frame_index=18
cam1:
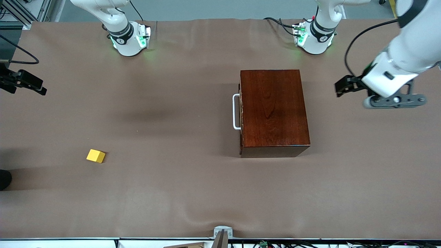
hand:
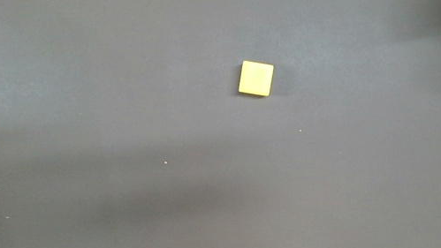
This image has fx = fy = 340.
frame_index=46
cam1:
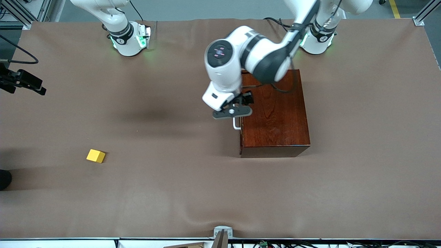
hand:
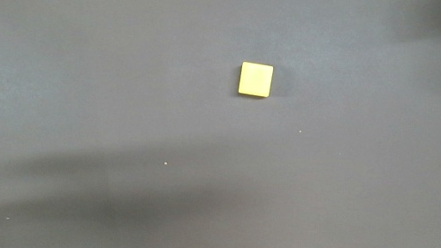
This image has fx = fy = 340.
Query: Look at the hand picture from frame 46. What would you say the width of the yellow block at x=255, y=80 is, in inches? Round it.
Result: 2 in
